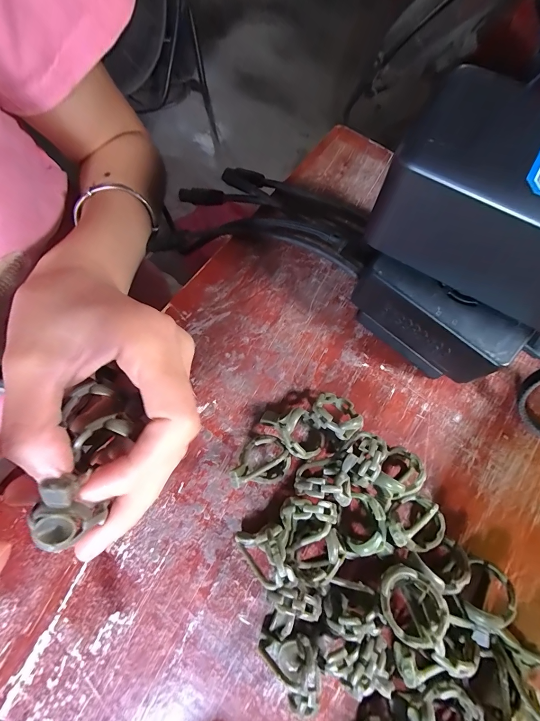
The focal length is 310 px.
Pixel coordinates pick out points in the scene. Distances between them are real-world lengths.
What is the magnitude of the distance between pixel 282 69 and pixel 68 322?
1796mm

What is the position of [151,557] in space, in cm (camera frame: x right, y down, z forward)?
(-6.2, 10.3, 16.2)

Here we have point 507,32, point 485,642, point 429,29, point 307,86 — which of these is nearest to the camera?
point 485,642

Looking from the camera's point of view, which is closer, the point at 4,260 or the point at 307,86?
the point at 4,260

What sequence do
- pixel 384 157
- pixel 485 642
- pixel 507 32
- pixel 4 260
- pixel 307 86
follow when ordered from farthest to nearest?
pixel 307 86 → pixel 507 32 → pixel 384 157 → pixel 4 260 → pixel 485 642

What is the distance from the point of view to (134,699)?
0.15 metres

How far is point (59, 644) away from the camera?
0.15m

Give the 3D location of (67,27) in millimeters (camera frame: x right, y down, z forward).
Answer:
(-101, -167, 156)

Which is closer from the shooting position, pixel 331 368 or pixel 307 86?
pixel 331 368

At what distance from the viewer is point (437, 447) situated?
0.17 metres

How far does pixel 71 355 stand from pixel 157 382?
0.121 ft

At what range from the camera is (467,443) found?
0.17 m

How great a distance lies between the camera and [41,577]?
161 mm

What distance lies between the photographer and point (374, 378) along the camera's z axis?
0.602 ft

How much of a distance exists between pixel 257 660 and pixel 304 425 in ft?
0.38

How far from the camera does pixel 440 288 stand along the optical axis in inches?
5.69

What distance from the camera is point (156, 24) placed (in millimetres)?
1082

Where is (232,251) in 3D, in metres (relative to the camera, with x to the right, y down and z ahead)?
(-0.025, -0.073, 0.209)

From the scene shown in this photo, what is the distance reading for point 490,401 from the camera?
0.18m

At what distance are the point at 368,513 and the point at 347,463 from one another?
36 mm

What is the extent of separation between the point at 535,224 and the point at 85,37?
0.744 feet

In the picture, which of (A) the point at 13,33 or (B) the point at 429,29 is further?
(B) the point at 429,29

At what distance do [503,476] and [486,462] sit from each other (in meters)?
0.01
